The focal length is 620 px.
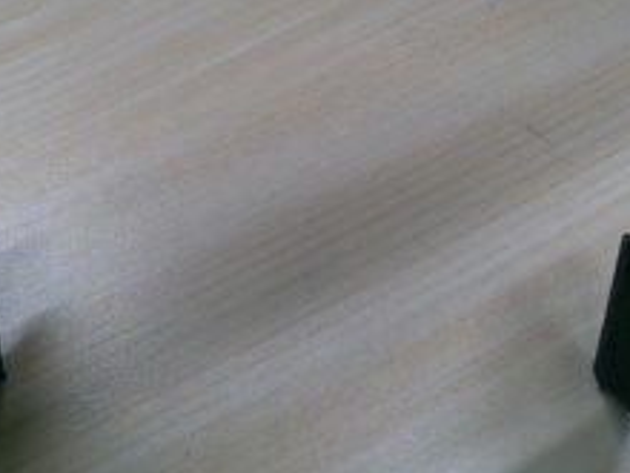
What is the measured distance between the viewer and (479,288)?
108 mm

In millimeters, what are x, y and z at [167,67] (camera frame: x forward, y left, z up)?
(121, 30, 34)

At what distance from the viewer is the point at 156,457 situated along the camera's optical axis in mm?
91

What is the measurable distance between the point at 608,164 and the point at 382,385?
6.1 cm

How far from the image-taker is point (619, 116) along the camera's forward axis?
0.126 m

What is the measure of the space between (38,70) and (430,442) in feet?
0.324

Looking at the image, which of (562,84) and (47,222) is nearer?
(47,222)

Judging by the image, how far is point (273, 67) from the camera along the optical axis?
0.123 m

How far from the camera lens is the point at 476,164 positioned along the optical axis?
118 millimetres

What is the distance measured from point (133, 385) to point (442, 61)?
3.37 inches

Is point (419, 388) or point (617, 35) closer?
point (419, 388)

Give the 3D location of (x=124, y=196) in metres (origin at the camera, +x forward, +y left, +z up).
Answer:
(0.108, 0.034, 0.007)

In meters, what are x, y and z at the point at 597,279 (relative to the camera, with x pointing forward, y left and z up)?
(0.111, -0.047, -0.007)

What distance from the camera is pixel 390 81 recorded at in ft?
0.408

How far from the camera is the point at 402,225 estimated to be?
0.111m

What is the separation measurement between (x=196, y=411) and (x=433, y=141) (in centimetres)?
6.5

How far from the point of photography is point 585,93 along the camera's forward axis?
0.128 m

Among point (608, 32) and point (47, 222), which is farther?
point (608, 32)

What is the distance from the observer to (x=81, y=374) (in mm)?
95

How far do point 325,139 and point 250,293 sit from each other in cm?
3.4
